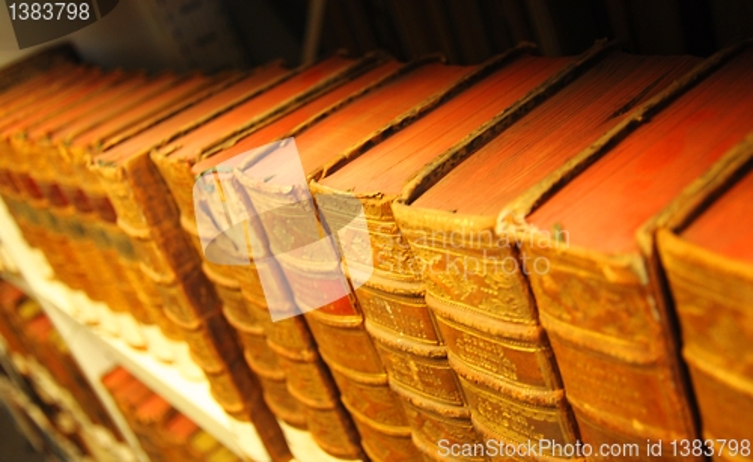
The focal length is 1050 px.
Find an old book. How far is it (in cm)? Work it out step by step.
Pixel: (163, 227)
Opposite edges: (169, 119), (226, 405)
Size in pixels = √((226 - 169)² + (405 - 119)²) = 292 px
Real size ≈ 22.1 cm
Distance from the camera = focal length × real size / size in pixels = 1050 × 22.1 / 292 = 79.5 cm
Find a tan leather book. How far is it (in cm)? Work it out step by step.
Pixel: (73, 196)
Opposite edges: (64, 112), (139, 343)
Size in pixels = √((139 - 64)² + (343 - 112)²) = 243 px
Real size ≈ 21.4 cm
Distance from the camera = focal length × real size / size in pixels = 1050 × 21.4 / 243 = 92.5 cm
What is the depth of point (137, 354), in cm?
102.2
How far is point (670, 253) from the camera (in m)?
0.47
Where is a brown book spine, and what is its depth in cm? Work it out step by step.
Pixel: (235, 307)
Opposite edges: (163, 157), (298, 428)
Size in pixels = √((298 - 163)² + (428 - 157)²) = 303 px
Real size ≈ 22.5 cm
Distance from the camera = focal length × real size / size in pixels = 1050 × 22.5 / 303 = 78.0 cm
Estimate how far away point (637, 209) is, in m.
0.50
